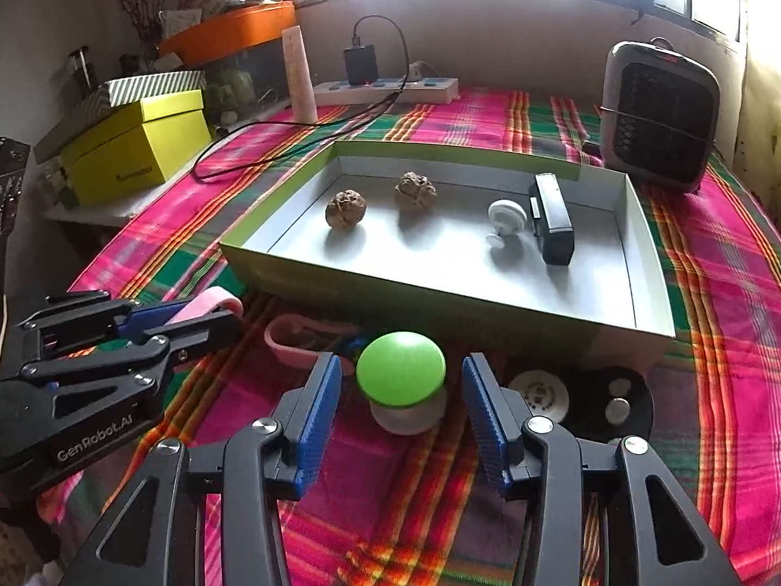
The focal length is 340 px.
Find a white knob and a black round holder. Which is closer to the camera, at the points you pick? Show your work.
White knob: at (507, 217), depth ≈ 19.3 cm
Black round holder: at (619, 402), depth ≈ 9.9 cm
Depths: 9.9 < 19.3
Answer: black round holder
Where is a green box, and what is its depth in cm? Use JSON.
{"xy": [401, 293], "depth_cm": 14.3}
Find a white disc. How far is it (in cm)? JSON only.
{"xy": [540, 394], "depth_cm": 11.6}
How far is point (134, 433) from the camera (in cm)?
7.7
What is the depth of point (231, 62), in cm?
45.3
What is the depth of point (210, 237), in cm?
25.1
